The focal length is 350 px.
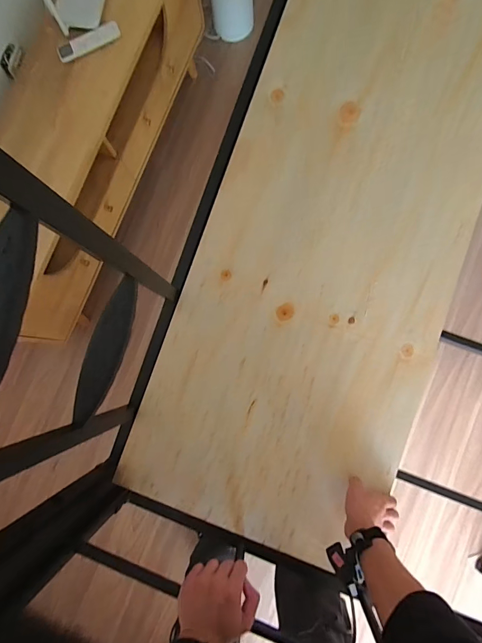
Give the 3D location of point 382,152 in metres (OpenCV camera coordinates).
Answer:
(0.323, -0.385, 0.819)

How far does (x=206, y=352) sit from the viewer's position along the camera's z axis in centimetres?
77.8

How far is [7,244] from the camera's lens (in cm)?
29.5

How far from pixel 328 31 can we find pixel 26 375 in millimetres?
1385

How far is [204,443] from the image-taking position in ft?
2.493

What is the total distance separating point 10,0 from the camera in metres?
0.917

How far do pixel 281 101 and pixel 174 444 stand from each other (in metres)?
0.815

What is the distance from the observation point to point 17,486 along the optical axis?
1.257 m

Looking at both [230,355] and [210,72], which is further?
[210,72]

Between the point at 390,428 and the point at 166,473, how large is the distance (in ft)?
1.614

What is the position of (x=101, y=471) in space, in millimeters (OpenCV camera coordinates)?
(-292, 314, 719)

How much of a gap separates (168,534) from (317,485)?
0.766 m

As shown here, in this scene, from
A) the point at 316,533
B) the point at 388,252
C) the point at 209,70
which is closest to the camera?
the point at 316,533

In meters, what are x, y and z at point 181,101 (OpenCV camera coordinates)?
(-0.225, -0.822, 1.327)

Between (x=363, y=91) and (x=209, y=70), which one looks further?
(x=209, y=70)

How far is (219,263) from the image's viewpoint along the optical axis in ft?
2.607

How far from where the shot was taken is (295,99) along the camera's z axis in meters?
0.824

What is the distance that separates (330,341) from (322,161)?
40.7 centimetres

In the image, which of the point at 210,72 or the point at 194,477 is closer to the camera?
the point at 194,477

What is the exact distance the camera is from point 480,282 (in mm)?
1243

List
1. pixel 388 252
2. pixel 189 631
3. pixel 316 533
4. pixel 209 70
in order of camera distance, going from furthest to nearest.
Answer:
pixel 209 70
pixel 388 252
pixel 316 533
pixel 189 631

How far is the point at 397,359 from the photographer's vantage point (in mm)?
764

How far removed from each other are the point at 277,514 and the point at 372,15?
3.843 ft
